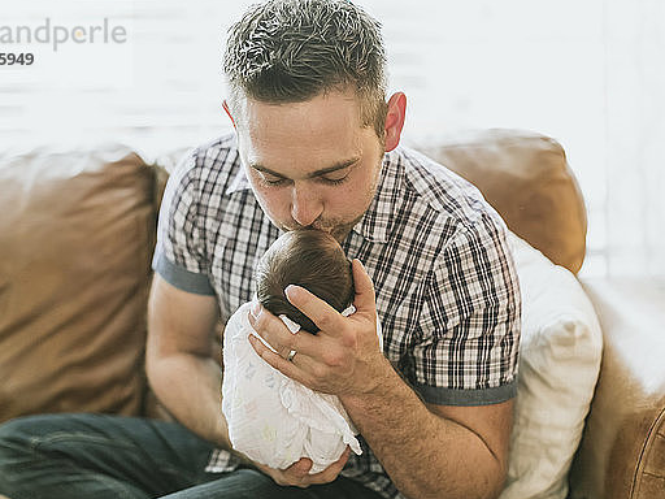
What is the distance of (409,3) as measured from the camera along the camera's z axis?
2.22 m

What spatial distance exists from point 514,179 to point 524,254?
0.18 metres

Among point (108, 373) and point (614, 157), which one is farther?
point (614, 157)

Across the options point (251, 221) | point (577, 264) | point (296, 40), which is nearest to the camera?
point (296, 40)

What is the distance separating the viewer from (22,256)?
1.72 metres

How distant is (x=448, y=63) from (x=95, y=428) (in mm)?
1291

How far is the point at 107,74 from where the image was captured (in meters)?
2.23

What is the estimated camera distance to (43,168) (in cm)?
180

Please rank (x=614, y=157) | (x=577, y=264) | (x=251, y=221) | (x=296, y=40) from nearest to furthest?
(x=296, y=40) → (x=251, y=221) → (x=577, y=264) → (x=614, y=157)

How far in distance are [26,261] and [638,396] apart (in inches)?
46.3

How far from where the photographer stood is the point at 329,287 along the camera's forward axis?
1.15m

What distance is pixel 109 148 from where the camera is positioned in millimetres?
1868

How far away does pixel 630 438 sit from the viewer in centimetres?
125

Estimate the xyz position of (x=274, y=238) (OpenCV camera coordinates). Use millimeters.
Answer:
(-100, -19, 1479)

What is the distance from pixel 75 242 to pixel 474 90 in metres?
1.12

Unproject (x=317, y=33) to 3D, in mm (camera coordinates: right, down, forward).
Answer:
(-20, -294, 1164)

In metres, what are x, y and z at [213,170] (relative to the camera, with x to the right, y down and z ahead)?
(-0.21, -0.14, 1.54)

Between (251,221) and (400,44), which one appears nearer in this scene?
(251,221)

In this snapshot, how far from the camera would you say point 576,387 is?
1390 millimetres

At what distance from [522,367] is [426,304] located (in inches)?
9.1

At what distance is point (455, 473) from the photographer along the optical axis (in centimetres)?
130

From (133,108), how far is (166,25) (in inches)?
9.1

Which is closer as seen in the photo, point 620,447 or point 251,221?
point 620,447
